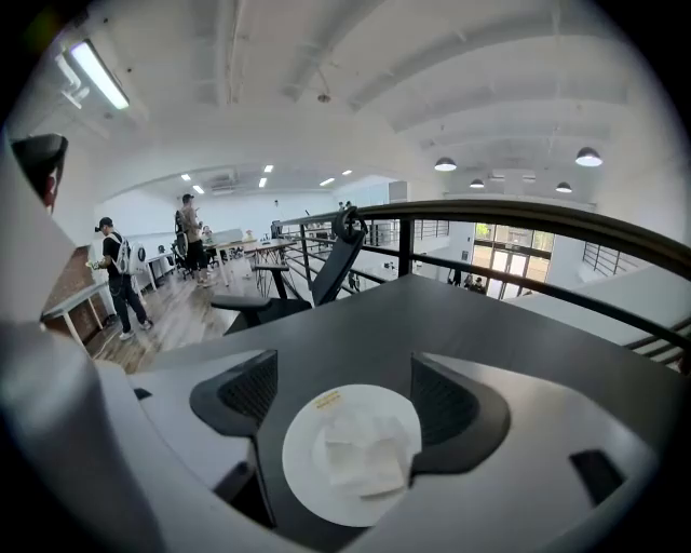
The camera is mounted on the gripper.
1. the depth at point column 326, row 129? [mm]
2981 millimeters or so.
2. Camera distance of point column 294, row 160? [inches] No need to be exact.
Estimated at 113 inches.
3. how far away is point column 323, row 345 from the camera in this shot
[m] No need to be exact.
The depth is 0.28 meters.
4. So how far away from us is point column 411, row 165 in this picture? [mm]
Looks like 4586 millimeters.
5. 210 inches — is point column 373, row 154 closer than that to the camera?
yes
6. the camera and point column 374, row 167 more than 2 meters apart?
yes
